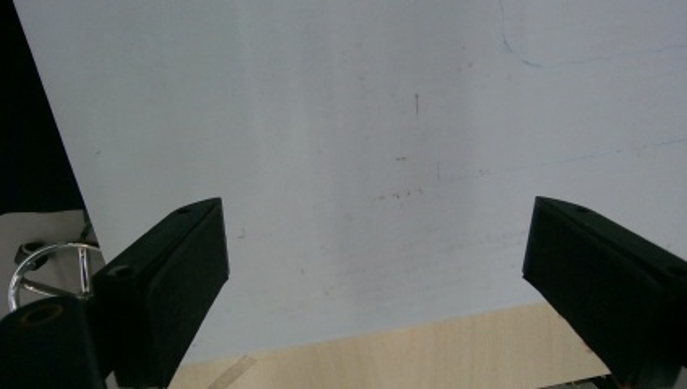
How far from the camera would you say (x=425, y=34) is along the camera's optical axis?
23.3 cm

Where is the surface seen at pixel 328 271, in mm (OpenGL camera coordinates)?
(-11, -60, -274)

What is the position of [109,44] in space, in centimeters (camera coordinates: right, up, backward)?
(-14.4, 9.2, -21.5)

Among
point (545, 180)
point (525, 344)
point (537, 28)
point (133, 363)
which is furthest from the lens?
point (525, 344)

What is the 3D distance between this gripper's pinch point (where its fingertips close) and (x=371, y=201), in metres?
0.150

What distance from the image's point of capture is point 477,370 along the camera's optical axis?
34.3 centimetres

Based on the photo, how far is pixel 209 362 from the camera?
0.303 meters

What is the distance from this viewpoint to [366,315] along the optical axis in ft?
0.947

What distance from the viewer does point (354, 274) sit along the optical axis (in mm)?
277

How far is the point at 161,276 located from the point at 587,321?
0.289 feet

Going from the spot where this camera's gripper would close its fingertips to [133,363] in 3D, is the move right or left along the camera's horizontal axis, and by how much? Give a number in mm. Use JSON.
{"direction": "left", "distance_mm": 47}

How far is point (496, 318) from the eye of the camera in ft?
1.075

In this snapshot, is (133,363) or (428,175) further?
(428,175)

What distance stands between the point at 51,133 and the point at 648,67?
17.79 inches

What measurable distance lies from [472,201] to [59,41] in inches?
11.62

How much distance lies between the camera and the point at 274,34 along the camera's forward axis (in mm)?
223

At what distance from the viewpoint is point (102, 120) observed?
0.743 feet

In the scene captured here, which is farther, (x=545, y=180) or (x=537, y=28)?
(x=545, y=180)

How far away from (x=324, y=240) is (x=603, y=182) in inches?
8.95

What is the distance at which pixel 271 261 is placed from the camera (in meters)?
0.266

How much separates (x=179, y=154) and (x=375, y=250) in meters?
0.157

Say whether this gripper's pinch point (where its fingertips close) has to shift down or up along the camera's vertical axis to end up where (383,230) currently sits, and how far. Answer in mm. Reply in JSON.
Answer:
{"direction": "down", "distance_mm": 22}

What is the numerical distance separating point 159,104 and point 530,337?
0.377 m

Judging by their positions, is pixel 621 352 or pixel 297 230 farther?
pixel 297 230

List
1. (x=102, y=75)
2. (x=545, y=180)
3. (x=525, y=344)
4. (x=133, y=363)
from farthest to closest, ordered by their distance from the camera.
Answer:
(x=525, y=344), (x=545, y=180), (x=102, y=75), (x=133, y=363)

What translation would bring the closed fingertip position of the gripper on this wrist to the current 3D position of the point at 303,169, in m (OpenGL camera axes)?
(-0.036, 0.024, -0.137)

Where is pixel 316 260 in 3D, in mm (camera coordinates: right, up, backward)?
(-20, -51, -270)
